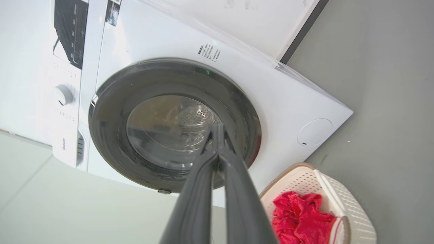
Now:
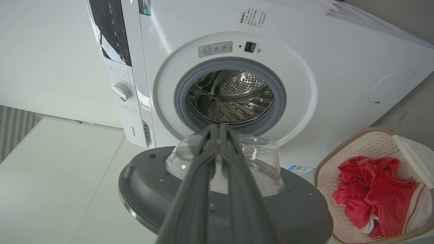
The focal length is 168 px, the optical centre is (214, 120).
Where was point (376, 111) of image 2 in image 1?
[303, 152]
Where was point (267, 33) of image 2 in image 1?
[220, 68]
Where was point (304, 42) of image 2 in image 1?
[249, 83]
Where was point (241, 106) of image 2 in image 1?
[193, 136]
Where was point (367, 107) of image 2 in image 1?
[297, 148]
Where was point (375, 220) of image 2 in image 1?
out of view
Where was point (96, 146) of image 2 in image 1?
[8, 162]
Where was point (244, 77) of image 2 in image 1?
[200, 110]
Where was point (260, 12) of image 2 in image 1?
[216, 49]
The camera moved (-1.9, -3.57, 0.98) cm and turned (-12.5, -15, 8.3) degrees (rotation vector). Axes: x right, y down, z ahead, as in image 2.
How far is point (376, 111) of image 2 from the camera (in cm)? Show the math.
In image 1: (303, 152)
Lens distortion: too large to triangulate
Depth by eye ≈ 46.9 cm
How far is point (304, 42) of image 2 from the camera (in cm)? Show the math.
In image 1: (249, 83)
Lens distortion: small
Corrected for the turn = (249, 83) rotated by (12.5, 15, -8.3) degrees = (294, 27)
Shift in y = 27 - 42 = -15 px
Pixels from centre = 27 - 120 = -93 px
Depth = (focal length · move down - pixels from centre · move ahead) / shift = (168 · (-3.57) - (-93) · 0.98) / (-15) = (-599.76 - (-91.14)) / (-15) = -508.62 / (-15) = 33.9 cm
